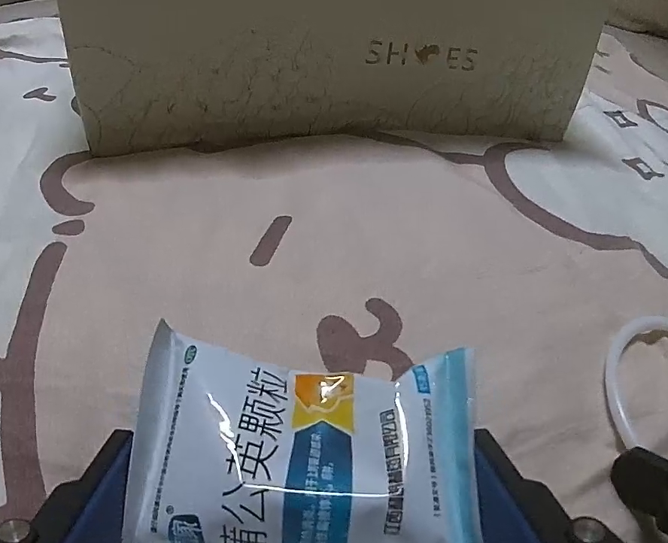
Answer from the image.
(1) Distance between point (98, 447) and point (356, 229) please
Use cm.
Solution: 12.2 cm
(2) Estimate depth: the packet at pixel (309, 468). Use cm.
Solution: 9.7 cm
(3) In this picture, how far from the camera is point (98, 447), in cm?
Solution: 10.4 cm
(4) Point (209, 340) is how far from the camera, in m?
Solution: 0.135 m
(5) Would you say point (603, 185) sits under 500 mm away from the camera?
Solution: yes
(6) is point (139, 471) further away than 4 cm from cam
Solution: yes
